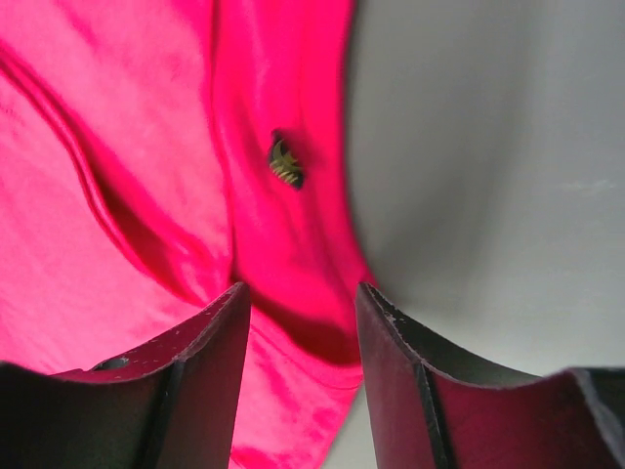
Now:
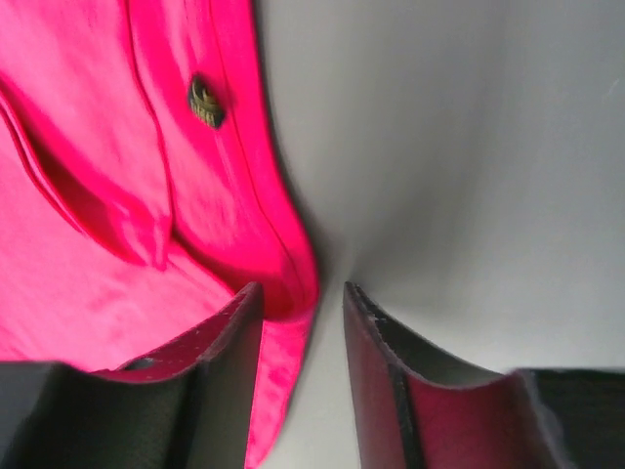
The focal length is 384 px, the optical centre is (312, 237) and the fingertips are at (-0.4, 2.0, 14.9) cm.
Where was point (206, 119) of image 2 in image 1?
[287, 179]
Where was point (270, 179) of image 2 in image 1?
[342, 237]
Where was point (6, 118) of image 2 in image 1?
[73, 156]
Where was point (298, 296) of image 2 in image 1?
[354, 344]
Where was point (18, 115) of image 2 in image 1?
[85, 154]
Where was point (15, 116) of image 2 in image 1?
[82, 155]
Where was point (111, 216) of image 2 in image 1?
[171, 255]
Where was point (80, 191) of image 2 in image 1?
[140, 227]
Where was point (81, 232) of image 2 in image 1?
[134, 264]
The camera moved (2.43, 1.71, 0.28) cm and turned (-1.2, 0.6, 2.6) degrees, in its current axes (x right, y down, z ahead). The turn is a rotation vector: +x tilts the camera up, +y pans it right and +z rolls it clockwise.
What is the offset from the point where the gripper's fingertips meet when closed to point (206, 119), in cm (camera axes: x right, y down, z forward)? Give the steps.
Match in image 1: (287, 179)
Lens distortion: small
Corrected for the turn = (287, 179) rotated by (1.2, -0.6, -2.6) degrees = (280, 172)
Disparity in x = 280 - 206 = 74 px
Pixels from centre = 280 - 312 = -32 px
Depth = (focal length * move right - pixels from centre * move ahead) / disparity = (384 * 2.43 - (-32) * 0.28) / 74 = (933.12 - (-8.96)) / 74 = 942.08 / 74 = 12.7 cm
Right of the camera = (x - centre x) * depth / focal length = (206 - 312) * 12.7 / 384 = -3.5 cm
Down from the camera = (y - centre y) * depth / focal length = (119 - 237) * 12.7 / 384 = -3.9 cm
From the fingertips = (right, down, depth) - fingertips = (-3.5, -3.9, 12.7) - (-0.4, 2.0, 14.9) = (-3.1, -5.9, -2.2) cm
Would the fingertips close on that exact spot? no
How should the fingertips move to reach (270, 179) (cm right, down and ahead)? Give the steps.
Match in image 1: (342, 237)
Lens distortion: small
Corrected for the turn = (342, 237) rotated by (1.2, -0.6, -2.6) degrees = (338, 228)
Disparity in x = 338 - 270 = 68 px
Pixels from centre = 338 - 312 = 26 px
Depth = (focal length * move right - pixels from centre * move ahead) / disparity = (384 * 2.43 - 26 * 0.28) / 68 = (933.12 - 7.28) / 68 = 925.84 / 68 = 13.6 cm
Right of the camera = (x - centre x) * depth / focal length = (270 - 312) * 13.6 / 384 = -1.5 cm
Down from the camera = (y - centre y) * depth / focal length = (179 - 237) * 13.6 / 384 = -2.1 cm
From the fingertips = (right, down, depth) - fingertips = (-1.5, -2.1, 13.6) - (-0.4, 2.0, 14.9) = (-1.1, -4.1, -1.3) cm
Would the fingertips close on that exact spot? no
